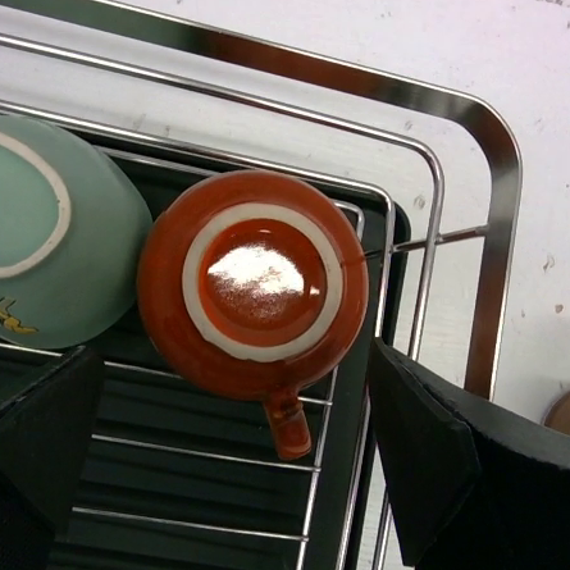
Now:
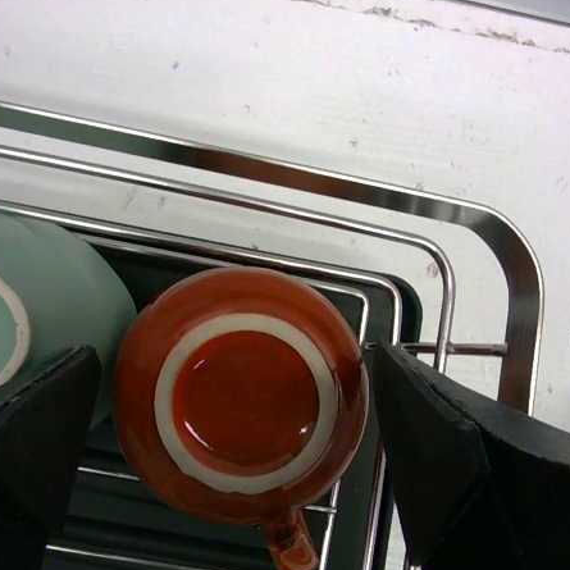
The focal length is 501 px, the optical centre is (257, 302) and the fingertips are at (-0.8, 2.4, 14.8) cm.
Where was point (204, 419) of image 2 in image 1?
[225, 292]
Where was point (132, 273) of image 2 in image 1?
[145, 189]
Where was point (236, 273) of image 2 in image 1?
[255, 170]
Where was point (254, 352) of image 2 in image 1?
[272, 238]
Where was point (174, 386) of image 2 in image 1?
[201, 263]
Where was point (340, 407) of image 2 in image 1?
[344, 291]
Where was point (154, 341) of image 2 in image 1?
[181, 228]
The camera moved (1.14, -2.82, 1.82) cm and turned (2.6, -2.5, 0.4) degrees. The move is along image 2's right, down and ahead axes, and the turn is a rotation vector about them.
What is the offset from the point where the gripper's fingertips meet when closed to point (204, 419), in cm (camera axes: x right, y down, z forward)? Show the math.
In image 1: (225, 292)
Lens distortion: small
Without the rotation = (225, 292) rotated by (-2.6, 2.5, -0.4) degrees = (247, 315)
Parallax in y = 315 - 419 = -104 px
Pixels from centre = 315 - 302 = 13 px
Depth = (focal length * move down - pixels from centre * move ahead) / parallax = (501 * (-2.82) - 13 * 1.82) / (-104) = (-1412.82 - 23.66) / (-104) = -1436.48 / (-104) = 13.8 cm
Right of the camera = (x - centre x) * depth / focal length = (204 - 257) * 13.8 / 501 = -1.5 cm
Down from the camera = (y - centre y) * depth / focal length = (419 - 302) * 13.8 / 501 = 3.2 cm
From the fingertips = (right, down, depth) - fingertips = (-1.5, 3.2, 13.8) - (-0.8, 2.4, 14.8) = (-0.7, 0.8, -1.0) cm
Would the fingertips close on that exact spot? yes
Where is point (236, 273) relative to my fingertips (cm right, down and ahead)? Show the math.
In image 1: (255, 170)
Lens distortion: small
Without the rotation = (255, 170) rotated by (-2.6, 2.5, -0.4) degrees = (276, 194)
Parallax in y = 194 - 273 = -79 px
Pixels from centre = 194 - 302 = -108 px
Depth = (focal length * move down - pixels from centre * move ahead) / parallax = (501 * (-2.82) - (-108) * 1.82) / (-79) = (-1412.82 - (-196.56)) / (-79) = -1216.26 / (-79) = 15.4 cm
Right of the camera = (x - centre x) * depth / focal length = (236 - 257) * 15.4 / 501 = -0.6 cm
Down from the camera = (y - centre y) * depth / focal length = (273 - 302) * 15.4 / 501 = -0.9 cm
From the fingertips = (right, down, depth) - fingertips = (-0.6, -0.9, 15.4) - (-0.8, 2.4, 14.8) = (0.2, -3.3, 0.6) cm
Would the fingertips close on that exact spot? no
